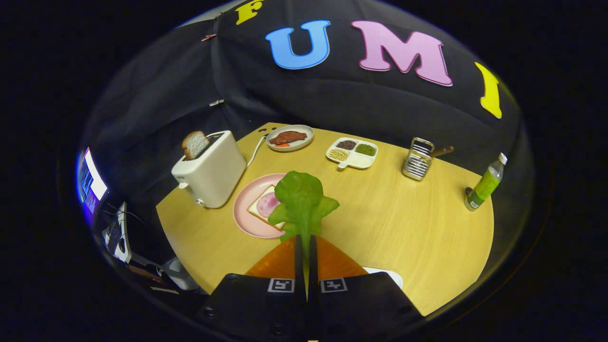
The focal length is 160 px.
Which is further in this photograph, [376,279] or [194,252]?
[194,252]

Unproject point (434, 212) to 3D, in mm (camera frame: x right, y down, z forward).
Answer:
(320, 101, 290)

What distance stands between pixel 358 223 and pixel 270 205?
20.7cm

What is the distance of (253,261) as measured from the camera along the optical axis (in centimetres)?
27.5

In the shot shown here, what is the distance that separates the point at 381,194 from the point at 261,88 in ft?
2.71

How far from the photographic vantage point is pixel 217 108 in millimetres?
835

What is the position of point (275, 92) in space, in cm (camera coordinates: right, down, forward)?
(-17.2, -50.3, 68.7)

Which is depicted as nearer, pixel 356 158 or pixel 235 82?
pixel 356 158

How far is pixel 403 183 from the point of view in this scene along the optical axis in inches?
15.00

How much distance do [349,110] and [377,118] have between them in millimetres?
122

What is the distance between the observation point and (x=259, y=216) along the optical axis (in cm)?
33.2

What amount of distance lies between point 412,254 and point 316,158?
1.426ft

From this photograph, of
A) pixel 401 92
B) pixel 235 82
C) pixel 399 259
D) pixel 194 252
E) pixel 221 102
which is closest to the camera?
pixel 399 259

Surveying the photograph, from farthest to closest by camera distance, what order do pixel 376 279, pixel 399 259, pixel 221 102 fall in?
pixel 221 102
pixel 399 259
pixel 376 279

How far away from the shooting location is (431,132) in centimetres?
43.9

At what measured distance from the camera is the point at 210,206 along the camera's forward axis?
0.38m

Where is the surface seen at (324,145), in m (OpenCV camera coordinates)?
(0.060, -0.141, 0.581)

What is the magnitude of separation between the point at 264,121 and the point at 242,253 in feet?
2.89

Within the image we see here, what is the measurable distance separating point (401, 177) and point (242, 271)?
496mm

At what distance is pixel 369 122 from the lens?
0.57 metres

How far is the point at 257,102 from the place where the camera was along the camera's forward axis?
32.05 inches

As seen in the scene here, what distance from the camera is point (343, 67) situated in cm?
43.2

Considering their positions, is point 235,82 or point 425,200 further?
point 235,82
